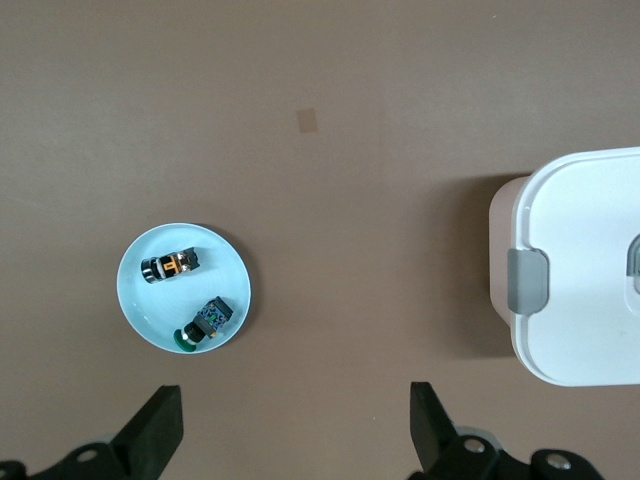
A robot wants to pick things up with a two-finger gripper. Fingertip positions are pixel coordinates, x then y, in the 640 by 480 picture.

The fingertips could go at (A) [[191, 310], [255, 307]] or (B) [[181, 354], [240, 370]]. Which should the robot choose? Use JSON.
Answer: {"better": "A", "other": "slips"}

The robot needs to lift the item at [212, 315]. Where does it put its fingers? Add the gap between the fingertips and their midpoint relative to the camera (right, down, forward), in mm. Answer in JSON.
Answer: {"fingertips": [[197, 301], [232, 344]], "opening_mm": 77, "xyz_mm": [-151, 111, 543]}

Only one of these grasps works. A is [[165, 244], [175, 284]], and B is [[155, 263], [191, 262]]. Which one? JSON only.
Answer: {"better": "A", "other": "too_narrow"}

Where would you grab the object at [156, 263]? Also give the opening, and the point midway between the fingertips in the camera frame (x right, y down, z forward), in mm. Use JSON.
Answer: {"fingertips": [[167, 245], [179, 280]], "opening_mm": 50, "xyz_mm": [-204, 26, 529]}

